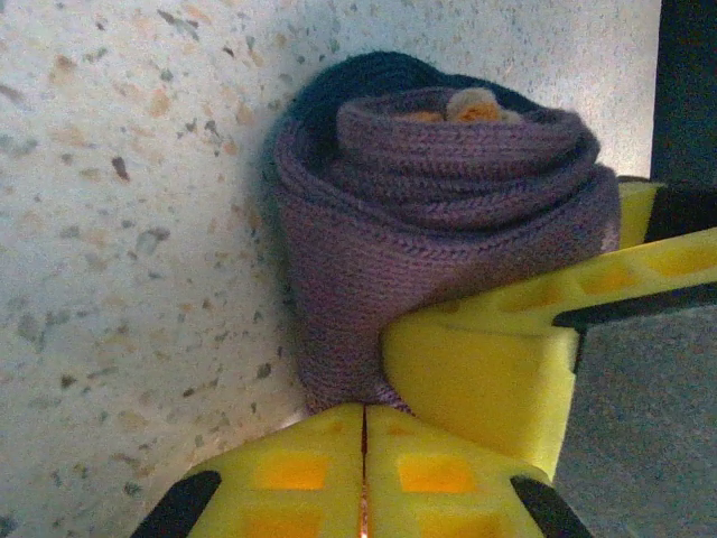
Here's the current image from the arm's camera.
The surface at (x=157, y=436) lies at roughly 7.6 centimetres from the camera.
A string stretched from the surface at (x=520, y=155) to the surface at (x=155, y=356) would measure 7.2 centimetres.
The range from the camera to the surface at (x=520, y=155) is 7.6 centimetres.
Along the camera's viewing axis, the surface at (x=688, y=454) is 6.9 centimetres out.
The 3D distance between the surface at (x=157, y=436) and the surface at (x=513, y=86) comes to 17.4 centimetres.
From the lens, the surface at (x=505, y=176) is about 7.7 centimetres away.
